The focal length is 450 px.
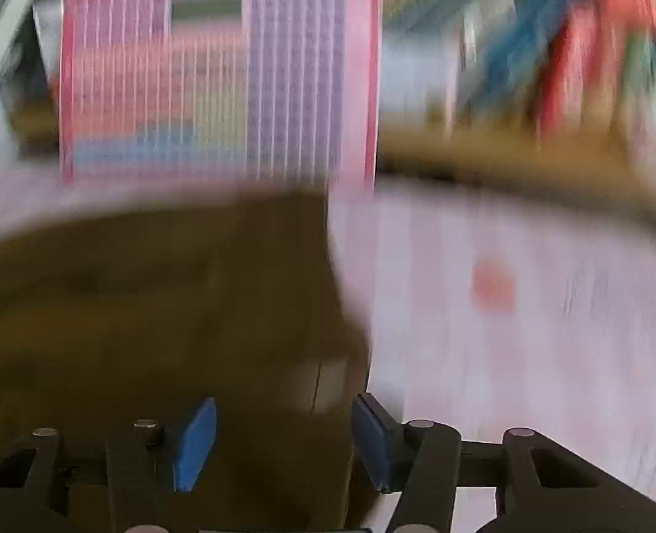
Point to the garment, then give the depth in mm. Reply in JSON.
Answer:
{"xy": [81, 328], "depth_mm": 265}

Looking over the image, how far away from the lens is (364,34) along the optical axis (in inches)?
13.91

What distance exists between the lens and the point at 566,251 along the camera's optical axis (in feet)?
1.194

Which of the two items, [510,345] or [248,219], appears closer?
[510,345]

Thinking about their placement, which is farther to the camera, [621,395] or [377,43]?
[377,43]

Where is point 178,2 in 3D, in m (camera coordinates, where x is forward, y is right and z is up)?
(0.348, -0.127, 0.242)

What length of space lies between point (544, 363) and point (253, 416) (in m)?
0.191

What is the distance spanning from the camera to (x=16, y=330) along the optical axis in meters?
0.255

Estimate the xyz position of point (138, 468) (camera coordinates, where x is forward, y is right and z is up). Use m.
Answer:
(0.069, -0.033, -0.035)

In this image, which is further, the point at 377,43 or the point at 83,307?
the point at 377,43

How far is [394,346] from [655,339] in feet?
0.726

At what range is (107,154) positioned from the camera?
1.281ft

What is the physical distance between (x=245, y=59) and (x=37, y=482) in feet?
1.227

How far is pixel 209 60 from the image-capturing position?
0.364 metres

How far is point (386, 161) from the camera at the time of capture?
40.5 centimetres

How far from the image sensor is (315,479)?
211mm

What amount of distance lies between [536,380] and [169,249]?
274 mm

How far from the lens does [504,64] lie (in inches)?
15.29
